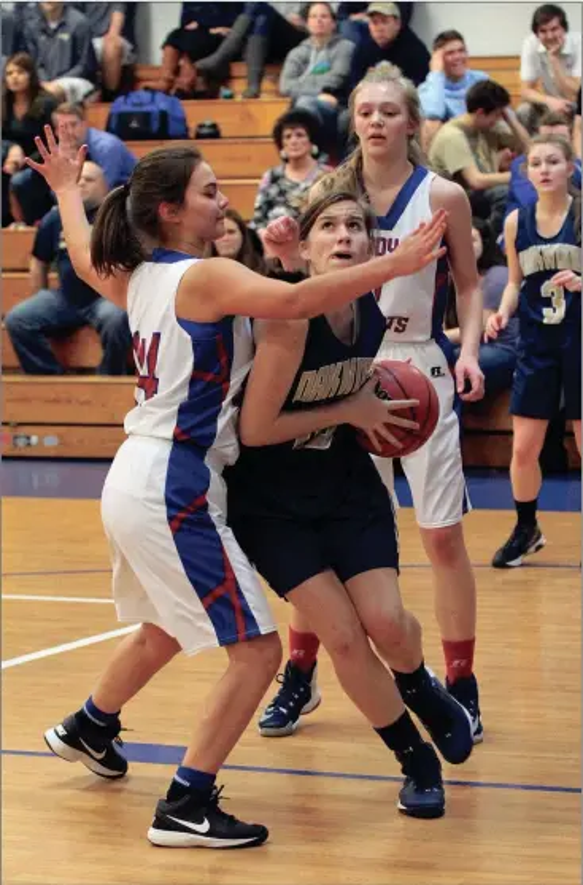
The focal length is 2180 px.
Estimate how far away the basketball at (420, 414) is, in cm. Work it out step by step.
Opposite edges: (397, 360), (397, 458)
True size ≈ 23.0 cm
Size in the image = 458 - 360 = 98 px
Distance = focal length × true size / size in the image = 2180 × 23.0 / 98 = 511.6 cm
